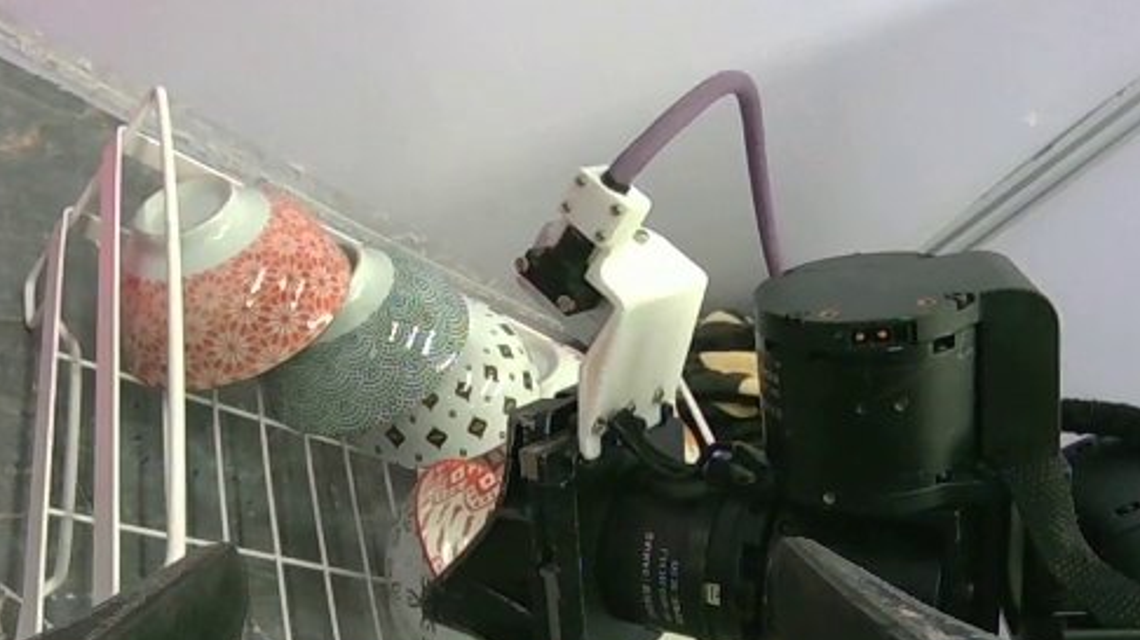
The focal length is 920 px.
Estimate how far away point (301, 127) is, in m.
0.65
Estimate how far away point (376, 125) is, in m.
0.66
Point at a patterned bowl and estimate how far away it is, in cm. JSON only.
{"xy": [360, 376], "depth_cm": 43.6}
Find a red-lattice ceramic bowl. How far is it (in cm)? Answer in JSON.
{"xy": [266, 275], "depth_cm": 38.9}
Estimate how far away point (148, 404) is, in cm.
46.4
